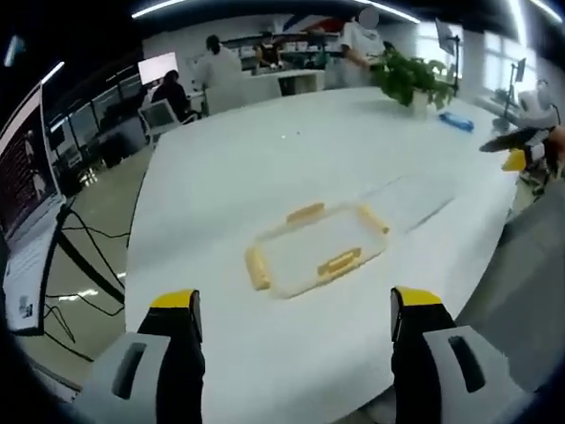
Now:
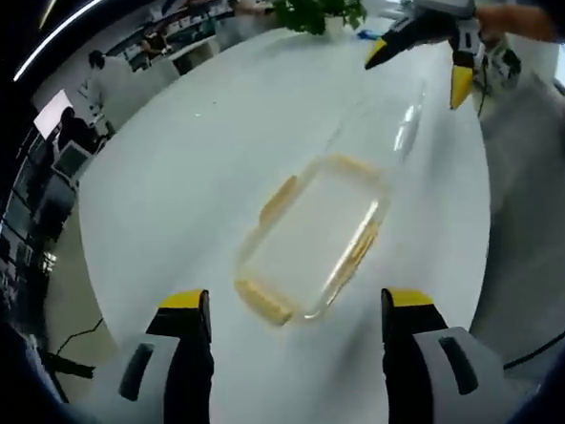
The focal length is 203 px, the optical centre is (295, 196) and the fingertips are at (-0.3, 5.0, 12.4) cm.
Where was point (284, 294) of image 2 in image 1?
[274, 271]
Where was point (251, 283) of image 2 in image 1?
[257, 252]
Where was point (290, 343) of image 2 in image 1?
[263, 304]
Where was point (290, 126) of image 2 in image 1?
[343, 172]
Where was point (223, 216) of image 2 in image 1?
[263, 208]
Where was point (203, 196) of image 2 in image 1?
[255, 191]
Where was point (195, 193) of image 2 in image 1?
[250, 188]
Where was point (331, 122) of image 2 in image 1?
[374, 182]
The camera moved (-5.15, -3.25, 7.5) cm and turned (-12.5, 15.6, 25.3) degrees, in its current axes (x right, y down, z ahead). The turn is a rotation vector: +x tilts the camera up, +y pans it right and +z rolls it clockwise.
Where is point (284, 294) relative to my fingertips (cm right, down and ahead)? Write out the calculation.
Same point in image 1: (274, 271)
Lens distortion: small
Corrected for the turn = (274, 271) rotated by (12.5, -15.6, -25.3) degrees = (245, 241)
Disparity in y = 241 − 294 = -53 px
Pixels from centre = 241 − 196 = 45 px
Depth = (focal length × move down − pixels from centre × move ahead) ÷ disparity = (203 × (-3.25) − 45 × 7.5) ÷ (-53) = (-659.75 − 337.5) ÷ (-53) = -997.25 ÷ (-53) = 18.8 cm
Right of the camera ≈ -1.1 cm
Down from the camera ≈ 9.9 cm
From the fingertips = (right, down, depth) − fingertips = (-1.1, 9.9, 18.8) − (-0.3, 5.0, 12.4) = (-0.8, 4.9, 6.4) cm
Would closing now pinch that exact spot? no
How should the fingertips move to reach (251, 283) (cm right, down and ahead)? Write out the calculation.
Same point in image 1: (257, 252)
Lens distortion: small
Corrected for the turn = (257, 252) rotated by (12.5, -15.6, -25.3) degrees = (220, 233)
Disparity in y = 233 − 283 = -50 px
Pixels from centre = 233 − 196 = 37 px
Depth = (focal length × move down − pixels from centre × move ahead) ÷ disparity = (203 × (-3.25) − 37 × 7.5) ÷ (-50) = (-659.75 − 277.5) ÷ (-50) = -937.25 ÷ (-50) = 18.7 cm
Right of the camera ≈ -4.4 cm
Down from the camera ≈ 8.7 cm
From the fingertips = (right, down, depth) − fingertips = (-4.4, 8.7, 18.7) − (-0.3, 5.0, 12.4) = (-4.1, 3.7, 6.3) cm
Would closing now pinch that exact spot? no
